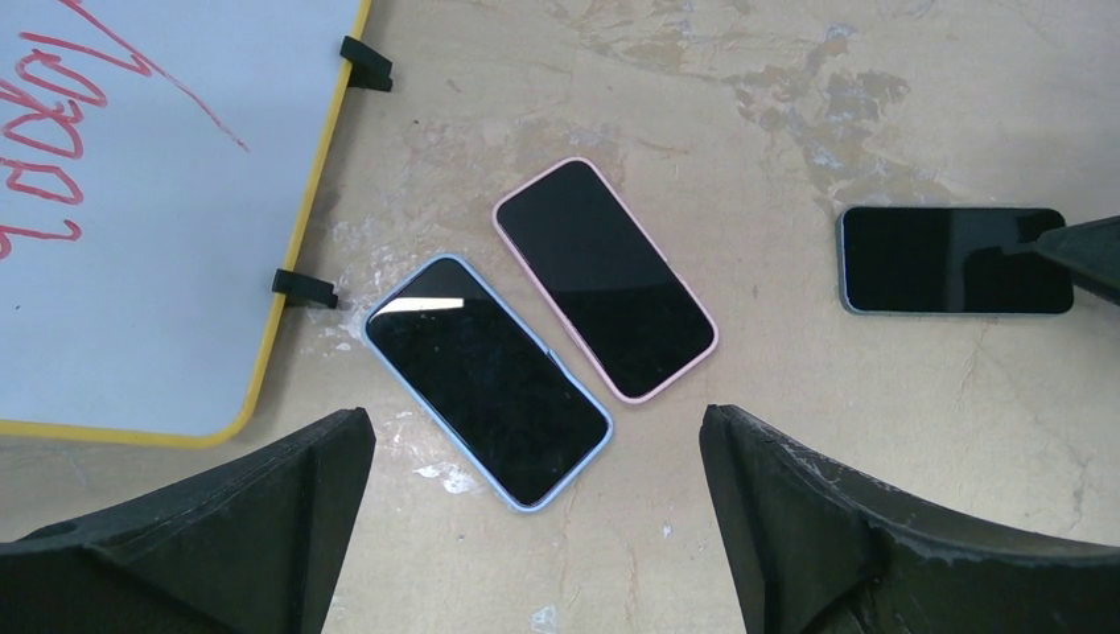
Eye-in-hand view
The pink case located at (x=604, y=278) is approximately 0.073 metres in width.
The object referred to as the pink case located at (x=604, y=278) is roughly 0.149 metres long.
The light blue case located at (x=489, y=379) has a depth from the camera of 0.327 metres.
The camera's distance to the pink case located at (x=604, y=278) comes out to 0.343 metres.
